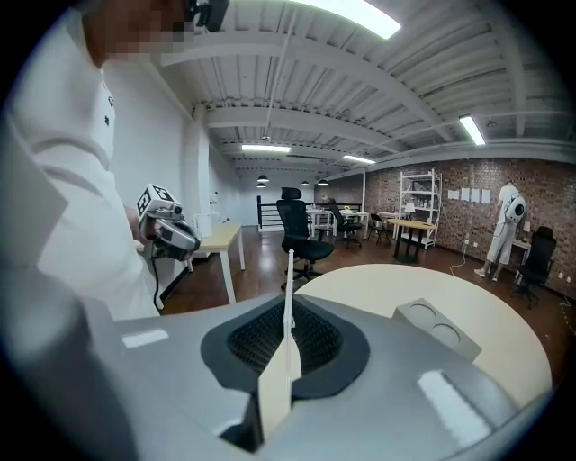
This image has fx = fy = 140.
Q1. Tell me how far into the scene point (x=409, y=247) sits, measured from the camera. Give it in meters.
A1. 2.33

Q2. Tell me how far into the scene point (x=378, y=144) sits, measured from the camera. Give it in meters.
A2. 2.81

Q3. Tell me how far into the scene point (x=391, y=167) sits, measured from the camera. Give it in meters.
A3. 3.78

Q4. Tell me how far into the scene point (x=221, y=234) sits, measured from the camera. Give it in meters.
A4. 1.36

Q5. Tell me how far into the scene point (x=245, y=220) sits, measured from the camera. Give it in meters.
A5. 6.04

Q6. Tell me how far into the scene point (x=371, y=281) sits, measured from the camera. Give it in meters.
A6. 0.54

